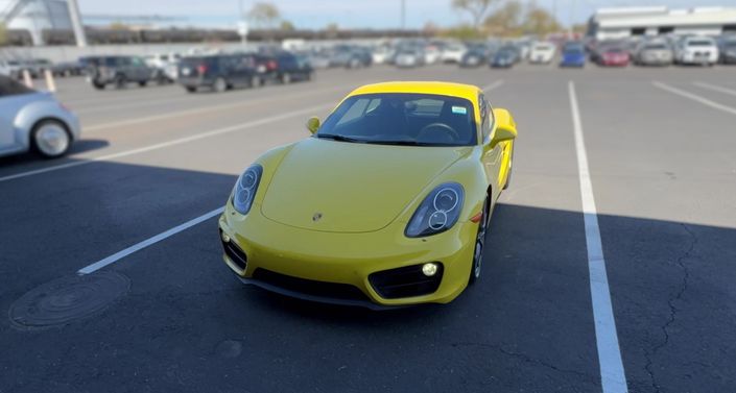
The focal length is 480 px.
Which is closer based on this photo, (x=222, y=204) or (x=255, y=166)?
(x=255, y=166)

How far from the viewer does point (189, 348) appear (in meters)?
2.89

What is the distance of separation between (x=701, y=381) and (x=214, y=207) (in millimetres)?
4606

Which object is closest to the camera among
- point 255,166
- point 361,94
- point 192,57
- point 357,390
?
point 357,390

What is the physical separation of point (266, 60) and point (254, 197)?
823 inches

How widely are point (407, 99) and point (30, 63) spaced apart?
36.8m

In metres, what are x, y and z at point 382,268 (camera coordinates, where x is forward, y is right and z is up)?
(2.79, 0.09, -0.42)

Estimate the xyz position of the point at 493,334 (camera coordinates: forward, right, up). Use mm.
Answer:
(3000, 790, -868)

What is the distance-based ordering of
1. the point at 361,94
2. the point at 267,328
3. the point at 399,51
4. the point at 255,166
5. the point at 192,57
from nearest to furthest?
1. the point at 267,328
2. the point at 255,166
3. the point at 361,94
4. the point at 192,57
5. the point at 399,51

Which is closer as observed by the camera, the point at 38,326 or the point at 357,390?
the point at 357,390

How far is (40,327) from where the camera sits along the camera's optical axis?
10.2 feet

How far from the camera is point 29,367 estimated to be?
272 cm

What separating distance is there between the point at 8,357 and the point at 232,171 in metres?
4.41

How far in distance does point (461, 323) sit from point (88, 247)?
340 cm

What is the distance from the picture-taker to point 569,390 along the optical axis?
2527mm

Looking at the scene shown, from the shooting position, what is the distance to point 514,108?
13.4 metres

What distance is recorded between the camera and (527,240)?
4426 mm

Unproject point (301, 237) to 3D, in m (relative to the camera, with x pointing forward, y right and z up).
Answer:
(2.94, -0.41, -0.25)

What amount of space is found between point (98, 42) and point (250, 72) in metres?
42.1

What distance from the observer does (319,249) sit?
9.30ft

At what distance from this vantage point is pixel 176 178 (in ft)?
21.9

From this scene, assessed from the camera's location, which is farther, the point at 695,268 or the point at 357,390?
the point at 695,268

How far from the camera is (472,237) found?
3.14 meters
